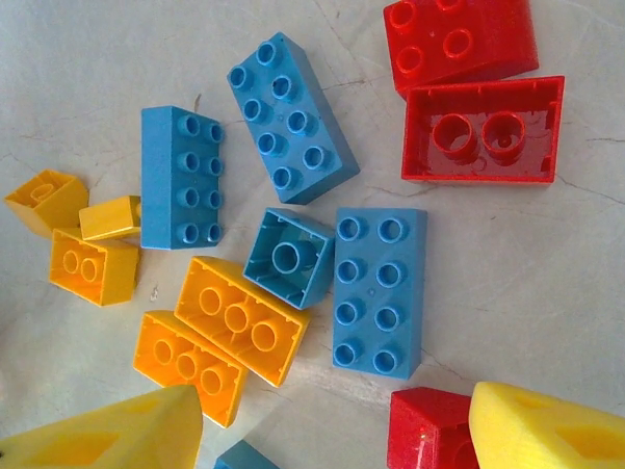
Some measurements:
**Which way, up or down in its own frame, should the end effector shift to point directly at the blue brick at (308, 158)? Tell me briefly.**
Go up.

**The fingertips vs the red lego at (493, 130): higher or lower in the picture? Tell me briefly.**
The fingertips are lower in the picture.

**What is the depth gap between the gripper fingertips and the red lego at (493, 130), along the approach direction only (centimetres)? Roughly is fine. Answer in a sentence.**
Measured along the approach axis, the fingertips are short of the red lego at (493, 130) by 7 cm.

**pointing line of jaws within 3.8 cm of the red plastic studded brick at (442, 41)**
no

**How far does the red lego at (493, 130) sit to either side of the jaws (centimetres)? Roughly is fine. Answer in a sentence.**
To be in line with the red lego at (493, 130), the fingertips should slide 5 cm to the right.

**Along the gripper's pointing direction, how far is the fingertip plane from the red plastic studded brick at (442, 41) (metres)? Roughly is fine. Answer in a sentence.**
The forward distance from the fingertips along the tool axis to the red plastic studded brick at (442, 41) is 0.09 m.

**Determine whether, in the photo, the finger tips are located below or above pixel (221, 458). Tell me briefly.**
The finger tips appear above pixel (221, 458) in the photo.

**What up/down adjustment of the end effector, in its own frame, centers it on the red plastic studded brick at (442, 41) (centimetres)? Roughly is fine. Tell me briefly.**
Move 8 cm up.

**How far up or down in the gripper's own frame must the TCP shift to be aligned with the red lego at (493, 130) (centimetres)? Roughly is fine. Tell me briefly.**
Go 5 cm up.

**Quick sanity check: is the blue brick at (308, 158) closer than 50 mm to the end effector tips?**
no

